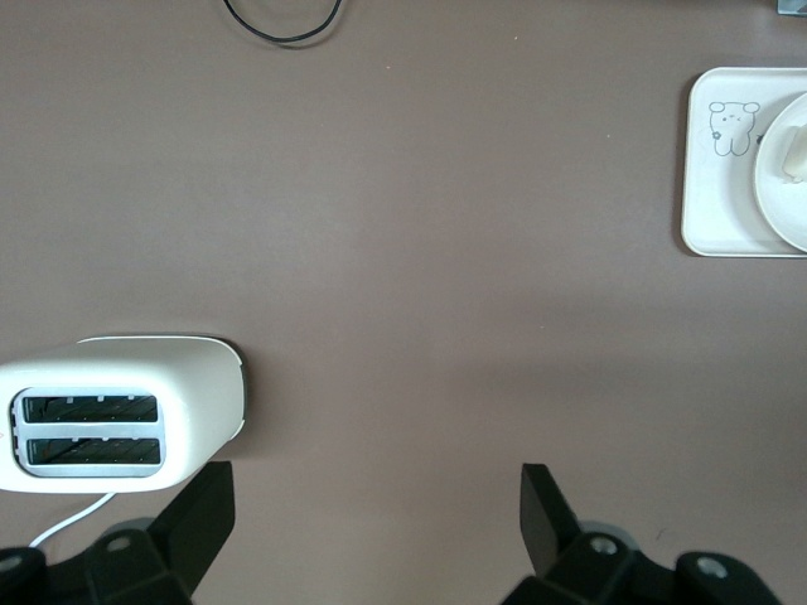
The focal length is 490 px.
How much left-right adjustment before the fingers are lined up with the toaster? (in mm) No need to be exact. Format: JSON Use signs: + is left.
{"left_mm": 281}
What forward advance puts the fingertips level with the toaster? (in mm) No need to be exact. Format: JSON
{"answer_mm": 324}
